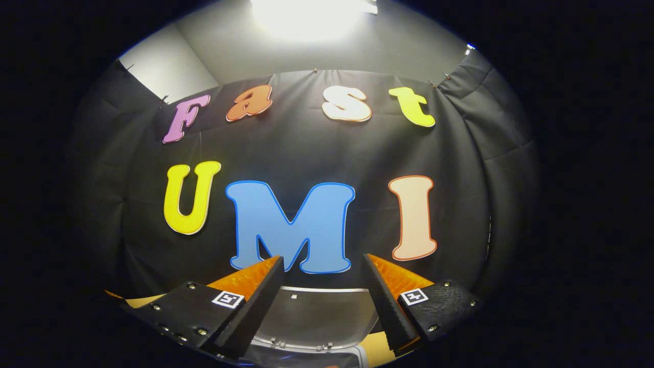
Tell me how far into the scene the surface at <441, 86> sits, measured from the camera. 54.1 cm
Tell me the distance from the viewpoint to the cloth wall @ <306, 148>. 45.0 cm
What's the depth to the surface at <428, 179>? 44.2 cm
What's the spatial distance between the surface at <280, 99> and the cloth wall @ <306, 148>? 28.1 cm
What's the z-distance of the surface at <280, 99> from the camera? 51.4 cm
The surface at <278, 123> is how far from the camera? 47.7 cm
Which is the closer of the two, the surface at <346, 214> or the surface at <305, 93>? the surface at <346, 214>
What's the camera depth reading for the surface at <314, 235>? 37.3 cm
